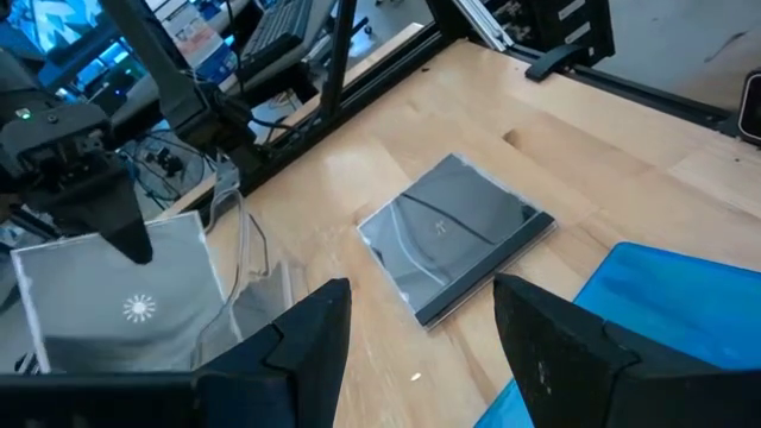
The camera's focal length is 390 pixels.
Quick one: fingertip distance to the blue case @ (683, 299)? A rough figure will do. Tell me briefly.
Around 17cm, I'd say.
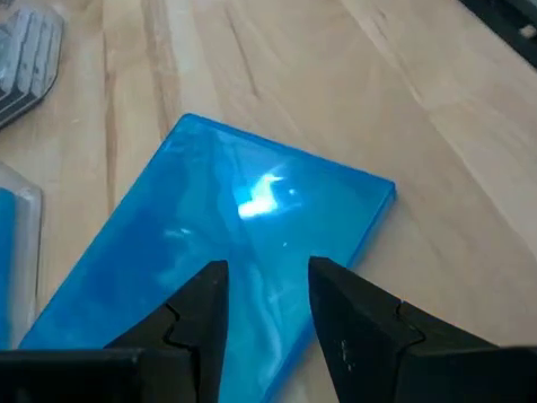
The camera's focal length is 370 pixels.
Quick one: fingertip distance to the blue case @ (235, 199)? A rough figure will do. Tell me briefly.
Around 9cm, I'd say.
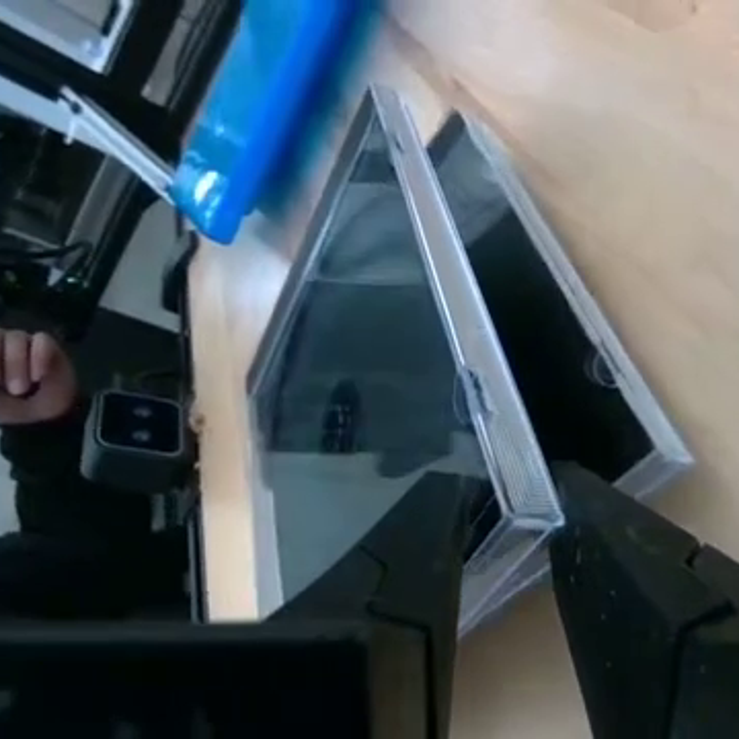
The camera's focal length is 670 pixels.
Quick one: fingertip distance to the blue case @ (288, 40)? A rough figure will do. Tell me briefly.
Around 32cm, I'd say.
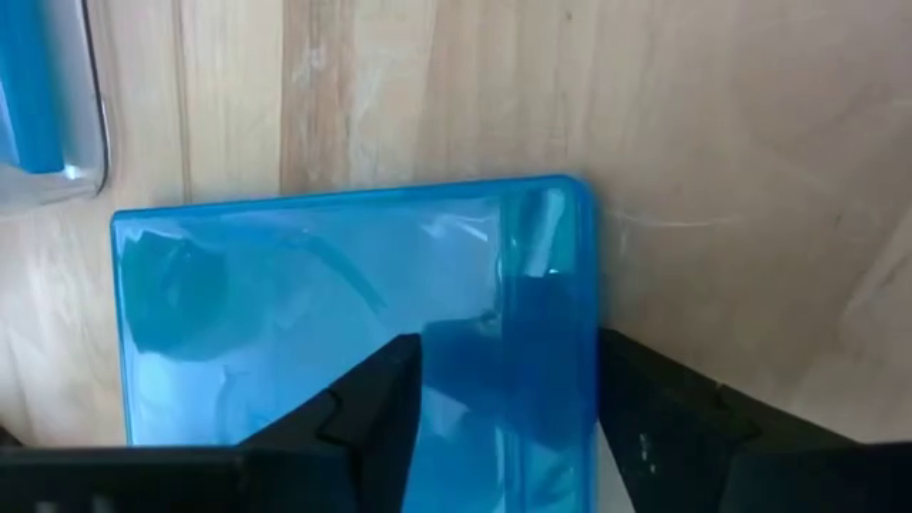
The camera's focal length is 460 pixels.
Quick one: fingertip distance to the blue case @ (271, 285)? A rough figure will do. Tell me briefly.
Around 7cm, I'd say.
